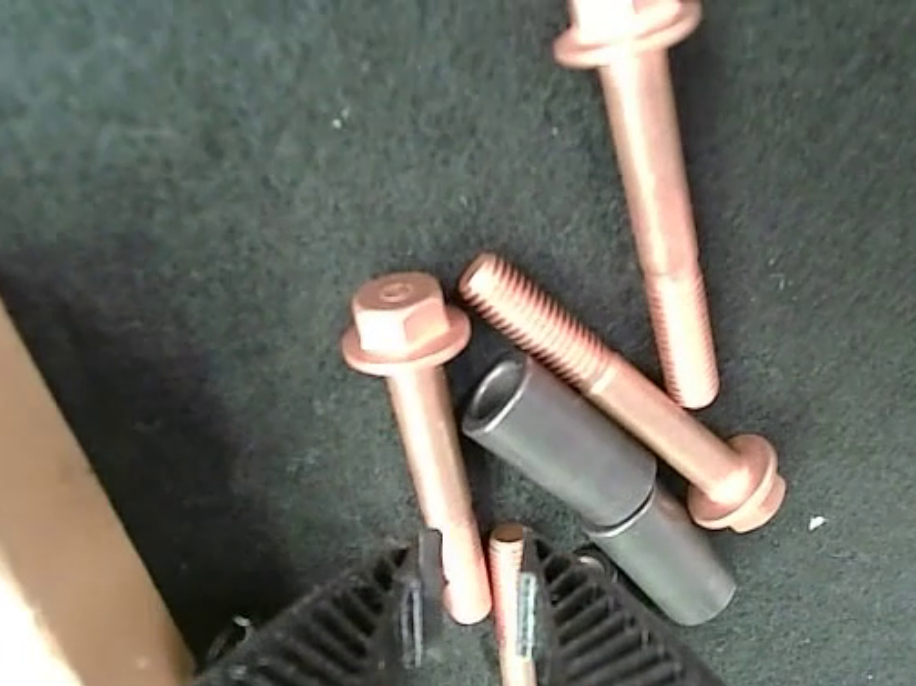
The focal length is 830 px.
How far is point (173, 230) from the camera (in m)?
0.144
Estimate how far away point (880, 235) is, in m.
0.167
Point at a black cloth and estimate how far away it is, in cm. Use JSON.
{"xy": [887, 235], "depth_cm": 16.7}
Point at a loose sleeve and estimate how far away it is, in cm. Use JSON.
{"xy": [558, 432], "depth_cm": 16.2}
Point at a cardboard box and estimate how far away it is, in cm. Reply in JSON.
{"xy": [13, 494], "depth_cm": 14.0}
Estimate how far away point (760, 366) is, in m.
0.178
